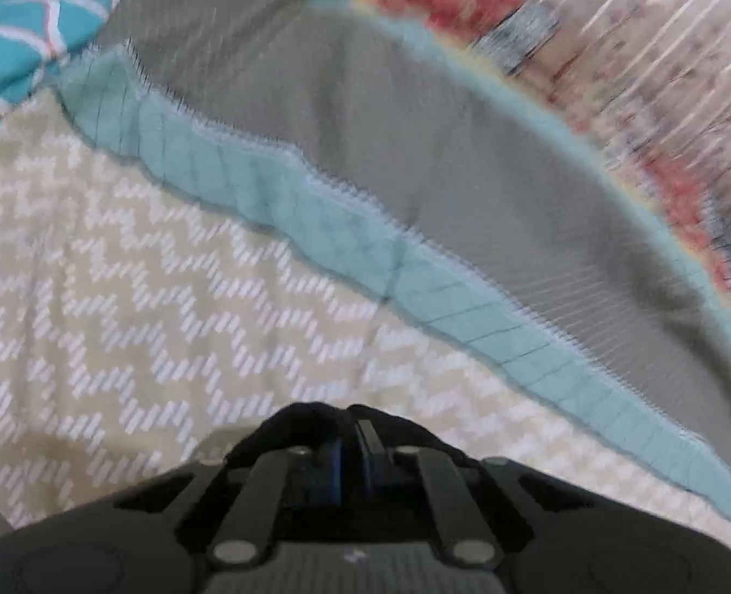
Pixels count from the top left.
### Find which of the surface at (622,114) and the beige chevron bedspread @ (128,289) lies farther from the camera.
It would be the surface at (622,114).

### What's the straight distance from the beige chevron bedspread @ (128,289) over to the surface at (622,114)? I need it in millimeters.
~912 mm

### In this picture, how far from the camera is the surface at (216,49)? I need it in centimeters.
Looks like 34.3 cm.

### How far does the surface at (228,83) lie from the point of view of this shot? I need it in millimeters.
348 mm from the camera.

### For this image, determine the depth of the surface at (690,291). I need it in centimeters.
It's 45.3 cm away.

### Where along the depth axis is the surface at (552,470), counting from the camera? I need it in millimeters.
Looks like 280 mm.

